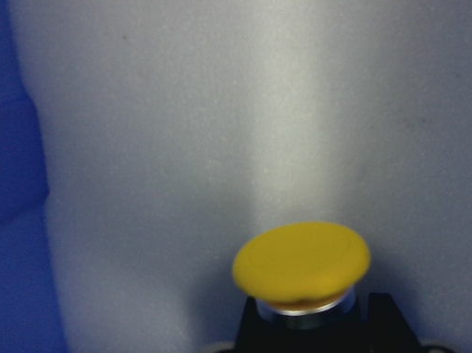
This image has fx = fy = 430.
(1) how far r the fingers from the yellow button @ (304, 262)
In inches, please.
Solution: 1.8 in away.
